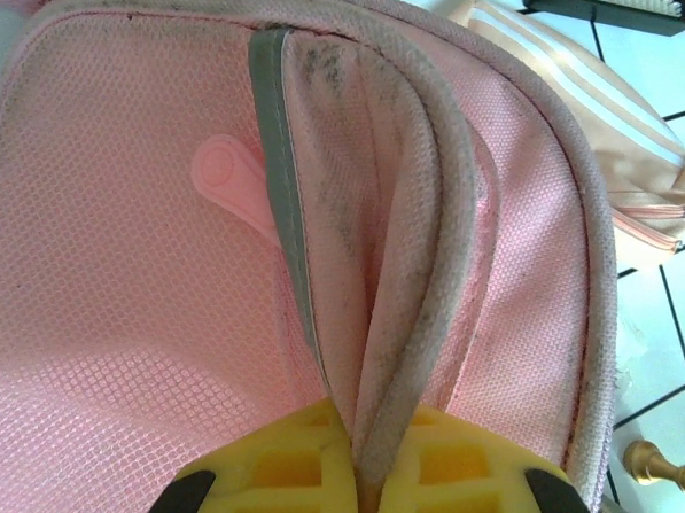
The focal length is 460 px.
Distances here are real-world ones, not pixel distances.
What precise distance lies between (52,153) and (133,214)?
0.081ft

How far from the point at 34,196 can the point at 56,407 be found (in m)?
0.055

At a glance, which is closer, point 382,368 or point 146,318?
point 382,368

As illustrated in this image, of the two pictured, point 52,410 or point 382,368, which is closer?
point 382,368

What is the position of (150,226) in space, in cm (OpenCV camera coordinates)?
(-4.6, -0.7, 10.9)

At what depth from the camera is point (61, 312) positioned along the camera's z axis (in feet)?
0.378

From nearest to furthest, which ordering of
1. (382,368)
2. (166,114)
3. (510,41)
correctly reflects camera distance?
(382,368), (166,114), (510,41)

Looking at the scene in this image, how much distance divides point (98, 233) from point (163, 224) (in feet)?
0.057

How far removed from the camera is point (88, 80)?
0.104 m

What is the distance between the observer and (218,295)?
11.0 cm

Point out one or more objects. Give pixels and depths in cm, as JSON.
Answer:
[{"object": "backpack", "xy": [122, 346], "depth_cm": 11.6}]

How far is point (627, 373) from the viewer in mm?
324

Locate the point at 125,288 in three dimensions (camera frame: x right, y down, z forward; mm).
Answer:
(-54, 8, 113)

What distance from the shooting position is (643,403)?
0.329m

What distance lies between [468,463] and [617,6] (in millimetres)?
377

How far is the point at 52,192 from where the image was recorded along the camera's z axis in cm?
11.1

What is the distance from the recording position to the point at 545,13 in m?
0.318

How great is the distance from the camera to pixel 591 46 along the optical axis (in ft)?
1.083
